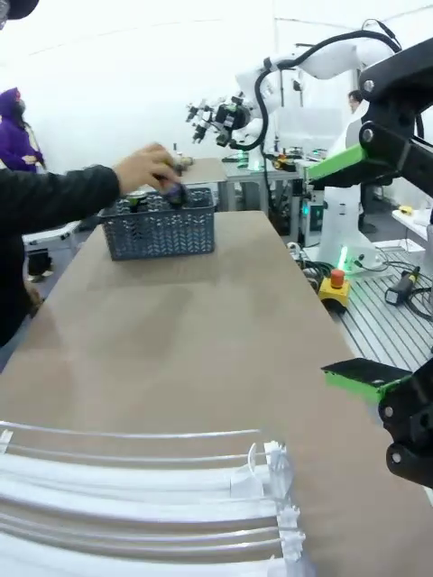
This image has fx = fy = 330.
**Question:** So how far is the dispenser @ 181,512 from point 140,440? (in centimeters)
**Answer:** Roughly 11.6 cm.

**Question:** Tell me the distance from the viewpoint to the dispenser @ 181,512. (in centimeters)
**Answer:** The dispenser @ 181,512 sits about 28.0 cm away.

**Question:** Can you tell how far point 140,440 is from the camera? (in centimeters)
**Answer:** Roughly 37.0 cm from the viewpoint.

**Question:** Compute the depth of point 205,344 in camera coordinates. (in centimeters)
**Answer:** Depth: 52.7 cm.

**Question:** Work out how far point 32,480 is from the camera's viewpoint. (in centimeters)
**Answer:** About 29.7 cm.

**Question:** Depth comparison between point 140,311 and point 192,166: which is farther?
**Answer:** Point 192,166, it's more distant.

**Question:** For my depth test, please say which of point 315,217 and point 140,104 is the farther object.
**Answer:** Farther: point 140,104

